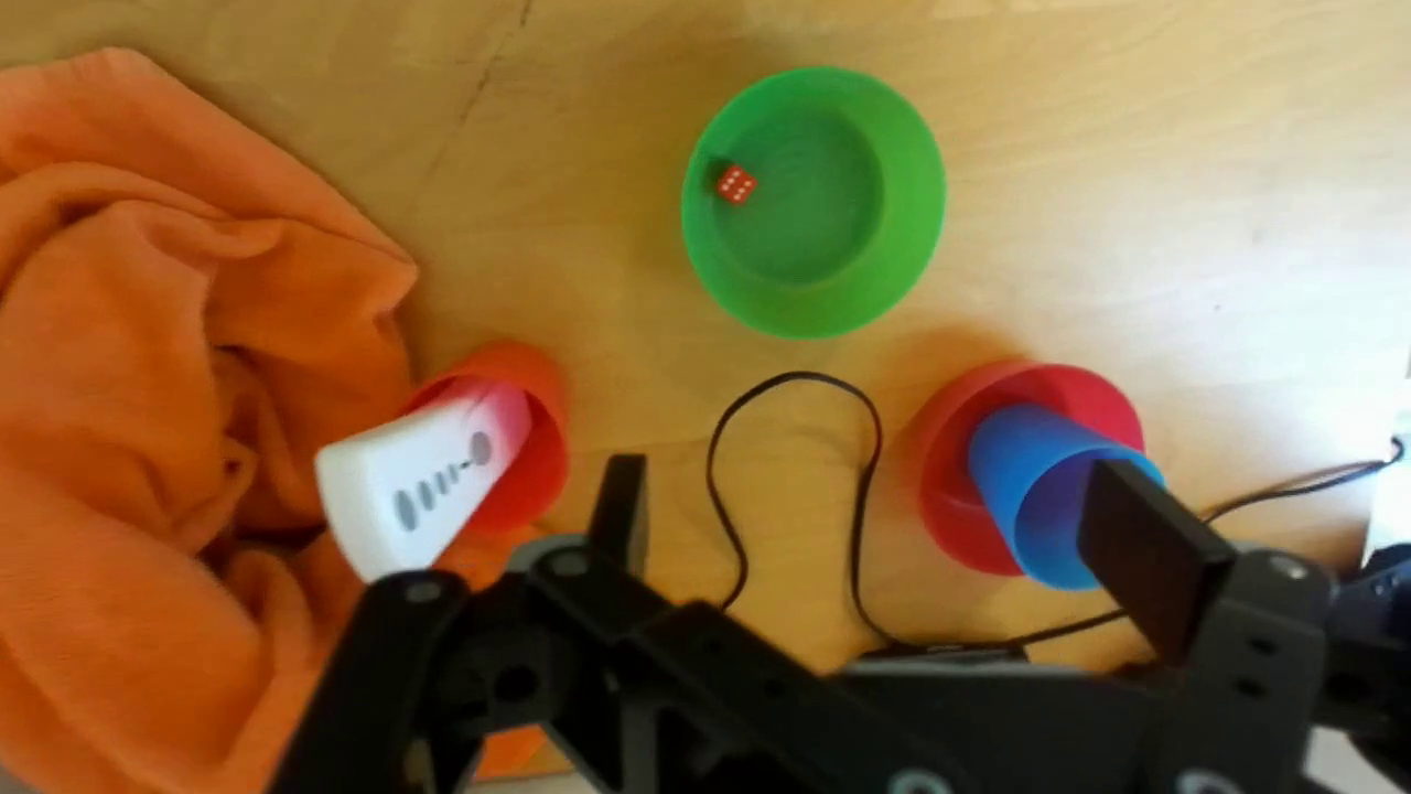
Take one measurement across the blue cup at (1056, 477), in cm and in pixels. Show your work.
Actual size ≈ 6.8 cm
Edges: (1010, 549), (1087, 429)
Size in pixels = √((1087 − 1010)² + (549 − 429)²) = 143 px
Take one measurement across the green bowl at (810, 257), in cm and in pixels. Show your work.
Actual size ≈ 12.0 cm
Edges: (786, 337), (839, 70)
Size in pixels = √((839 − 786)² + (337 − 70)²) = 272 px
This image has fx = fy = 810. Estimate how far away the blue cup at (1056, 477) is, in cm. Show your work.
Depth = focal length × actual size / size in pixels = 810 × 6.8 / 143 = 38.5 cm
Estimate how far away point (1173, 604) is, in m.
0.13
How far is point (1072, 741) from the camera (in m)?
0.08
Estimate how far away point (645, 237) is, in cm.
40.6
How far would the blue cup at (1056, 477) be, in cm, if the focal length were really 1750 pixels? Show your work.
Depth = focal length × actual size / size in pixels = 1750 × 6.8 / 143 = 83.2 cm
